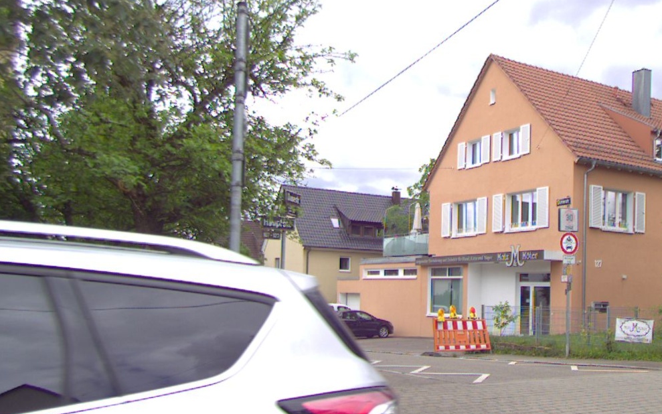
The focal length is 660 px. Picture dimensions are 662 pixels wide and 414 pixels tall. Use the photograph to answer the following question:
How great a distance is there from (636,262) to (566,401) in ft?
67.3

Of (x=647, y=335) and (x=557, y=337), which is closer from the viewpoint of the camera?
(x=647, y=335)

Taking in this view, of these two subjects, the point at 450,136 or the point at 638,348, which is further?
the point at 450,136

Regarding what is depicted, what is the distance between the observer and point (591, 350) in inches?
629

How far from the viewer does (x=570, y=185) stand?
25082mm

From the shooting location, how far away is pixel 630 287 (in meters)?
26.2

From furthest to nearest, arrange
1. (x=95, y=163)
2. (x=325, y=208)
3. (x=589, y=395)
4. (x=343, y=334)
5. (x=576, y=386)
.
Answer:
(x=325, y=208)
(x=576, y=386)
(x=589, y=395)
(x=95, y=163)
(x=343, y=334)

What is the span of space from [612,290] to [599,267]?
1172mm

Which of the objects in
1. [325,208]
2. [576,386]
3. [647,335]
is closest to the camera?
[576,386]

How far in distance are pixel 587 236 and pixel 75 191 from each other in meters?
20.4

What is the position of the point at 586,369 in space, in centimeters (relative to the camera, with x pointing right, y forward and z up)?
(471, 1158, -286)

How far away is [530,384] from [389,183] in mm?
49431

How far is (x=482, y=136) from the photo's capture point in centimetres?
2997

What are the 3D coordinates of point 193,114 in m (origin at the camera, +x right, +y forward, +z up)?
(-2.01, 10.14, 1.28)

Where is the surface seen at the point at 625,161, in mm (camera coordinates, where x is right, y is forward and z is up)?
(11920, 25931, 1814)

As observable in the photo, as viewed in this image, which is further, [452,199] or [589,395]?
[452,199]

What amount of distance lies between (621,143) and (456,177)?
7708mm

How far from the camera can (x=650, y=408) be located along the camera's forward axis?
7857 mm

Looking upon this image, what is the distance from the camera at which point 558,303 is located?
25.0 meters

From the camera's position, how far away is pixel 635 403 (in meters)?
8.34

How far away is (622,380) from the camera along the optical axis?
33.7 feet

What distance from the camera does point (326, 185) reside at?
56.4 metres

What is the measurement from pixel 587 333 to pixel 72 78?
17.5 metres
